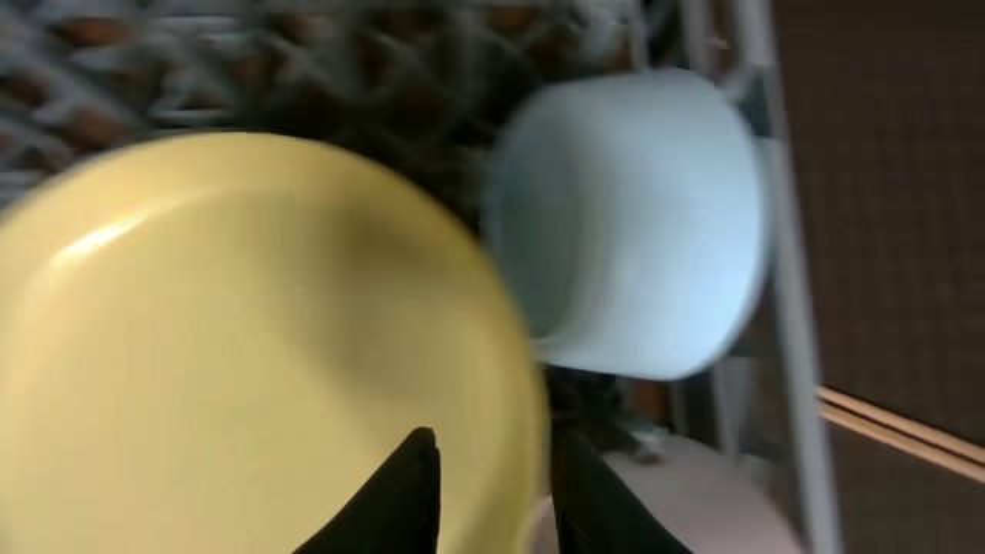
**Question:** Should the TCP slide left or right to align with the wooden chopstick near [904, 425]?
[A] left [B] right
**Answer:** [B]

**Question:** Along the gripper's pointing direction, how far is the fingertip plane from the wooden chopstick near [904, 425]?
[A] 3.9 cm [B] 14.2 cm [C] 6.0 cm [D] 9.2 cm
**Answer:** [B]

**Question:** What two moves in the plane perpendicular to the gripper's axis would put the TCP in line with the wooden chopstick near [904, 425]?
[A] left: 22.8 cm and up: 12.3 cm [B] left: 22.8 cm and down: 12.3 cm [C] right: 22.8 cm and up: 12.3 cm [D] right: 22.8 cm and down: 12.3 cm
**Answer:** [D]

